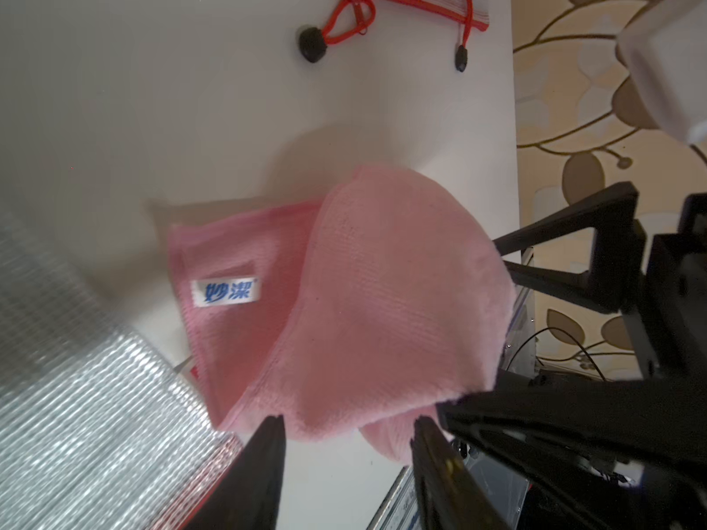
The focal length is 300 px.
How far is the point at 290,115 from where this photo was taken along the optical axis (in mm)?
161

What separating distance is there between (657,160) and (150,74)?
0.612 m

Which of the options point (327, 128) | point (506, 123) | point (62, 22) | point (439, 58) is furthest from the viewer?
point (506, 123)

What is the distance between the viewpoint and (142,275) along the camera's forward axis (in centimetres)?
11.9

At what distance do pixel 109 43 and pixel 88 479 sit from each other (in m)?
0.154

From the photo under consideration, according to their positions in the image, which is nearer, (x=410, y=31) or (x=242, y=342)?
(x=242, y=342)

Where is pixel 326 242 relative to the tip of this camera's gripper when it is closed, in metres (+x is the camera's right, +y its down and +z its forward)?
(-0.013, -0.061, 0.056)

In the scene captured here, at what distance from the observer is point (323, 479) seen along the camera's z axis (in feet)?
0.691

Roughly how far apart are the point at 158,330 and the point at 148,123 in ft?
0.261

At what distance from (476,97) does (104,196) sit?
354 mm

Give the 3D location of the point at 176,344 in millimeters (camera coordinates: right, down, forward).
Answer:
(-79, 33, 131)

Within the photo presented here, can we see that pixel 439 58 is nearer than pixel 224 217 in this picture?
No

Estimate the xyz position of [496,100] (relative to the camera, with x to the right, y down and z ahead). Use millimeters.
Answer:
(181, -196, 377)

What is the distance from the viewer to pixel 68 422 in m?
0.107

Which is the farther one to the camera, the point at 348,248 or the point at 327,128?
the point at 327,128

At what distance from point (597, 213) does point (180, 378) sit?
221mm

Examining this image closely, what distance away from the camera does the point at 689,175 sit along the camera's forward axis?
41.9 cm

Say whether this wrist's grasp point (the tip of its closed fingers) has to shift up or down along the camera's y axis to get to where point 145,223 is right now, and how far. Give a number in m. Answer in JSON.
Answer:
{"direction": "up", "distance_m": 0.066}

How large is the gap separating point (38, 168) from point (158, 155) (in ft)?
0.118

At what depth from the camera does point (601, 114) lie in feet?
1.466

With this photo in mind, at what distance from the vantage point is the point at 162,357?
5.03 inches

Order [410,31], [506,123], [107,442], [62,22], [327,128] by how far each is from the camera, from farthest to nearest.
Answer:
[506,123] → [410,31] → [327,128] → [107,442] → [62,22]

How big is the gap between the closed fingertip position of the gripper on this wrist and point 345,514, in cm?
19.0

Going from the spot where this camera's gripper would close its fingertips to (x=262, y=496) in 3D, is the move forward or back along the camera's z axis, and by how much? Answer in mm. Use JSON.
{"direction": "back", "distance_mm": 22}

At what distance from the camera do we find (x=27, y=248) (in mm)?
96

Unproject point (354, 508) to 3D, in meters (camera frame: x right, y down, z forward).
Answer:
(0.001, 0.183, 0.239)

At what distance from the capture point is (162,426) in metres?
0.130
